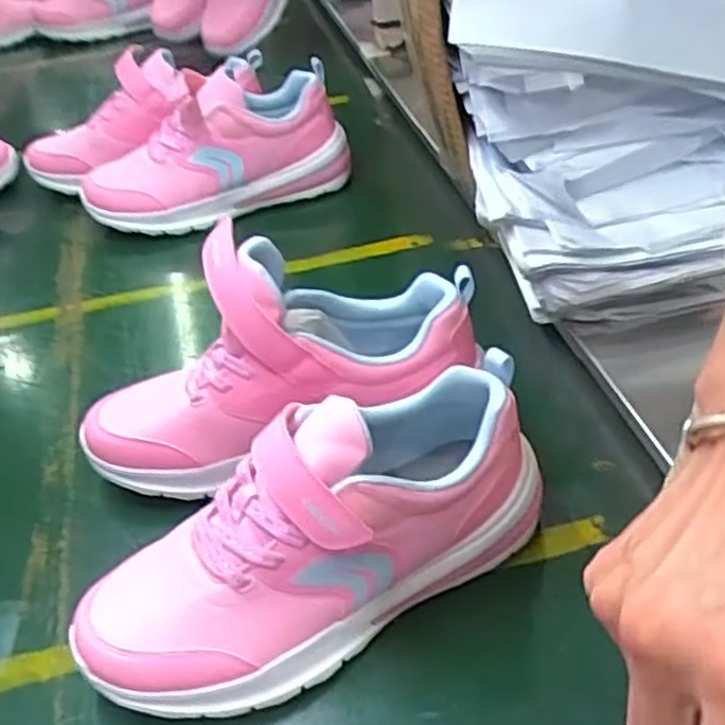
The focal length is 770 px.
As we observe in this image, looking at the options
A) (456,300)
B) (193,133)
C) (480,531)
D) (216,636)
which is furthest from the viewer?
(193,133)

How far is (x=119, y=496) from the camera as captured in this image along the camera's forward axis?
507 millimetres

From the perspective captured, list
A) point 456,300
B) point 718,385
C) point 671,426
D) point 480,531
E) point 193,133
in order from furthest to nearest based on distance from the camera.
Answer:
point 671,426 > point 193,133 > point 456,300 > point 480,531 > point 718,385

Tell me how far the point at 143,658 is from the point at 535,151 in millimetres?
436

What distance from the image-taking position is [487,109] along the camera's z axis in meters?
0.55

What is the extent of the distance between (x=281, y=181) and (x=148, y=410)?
1.113 feet

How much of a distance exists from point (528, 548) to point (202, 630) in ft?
0.65

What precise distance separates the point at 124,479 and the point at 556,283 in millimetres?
321

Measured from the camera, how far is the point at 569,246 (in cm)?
53.2

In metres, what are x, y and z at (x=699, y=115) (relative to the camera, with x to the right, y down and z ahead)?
(0.251, -0.185, 0.574)

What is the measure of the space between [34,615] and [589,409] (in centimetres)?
38.4

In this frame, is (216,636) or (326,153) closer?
(216,636)

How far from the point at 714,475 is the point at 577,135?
0.40 m

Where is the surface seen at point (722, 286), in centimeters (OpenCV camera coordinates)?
(27.0, -5.7, 57.7)

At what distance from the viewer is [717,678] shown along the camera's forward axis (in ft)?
0.62

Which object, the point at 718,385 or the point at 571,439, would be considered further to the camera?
the point at 571,439

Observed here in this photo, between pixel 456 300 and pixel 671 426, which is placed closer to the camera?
pixel 456 300

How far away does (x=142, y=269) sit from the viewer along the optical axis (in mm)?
729

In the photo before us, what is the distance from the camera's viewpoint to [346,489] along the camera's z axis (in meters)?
0.37

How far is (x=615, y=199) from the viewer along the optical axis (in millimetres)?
583

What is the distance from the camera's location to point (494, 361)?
0.42 m

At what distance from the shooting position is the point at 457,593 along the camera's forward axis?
44.8cm

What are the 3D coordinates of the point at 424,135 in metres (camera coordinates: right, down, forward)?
(0.063, -0.232, 0.785)
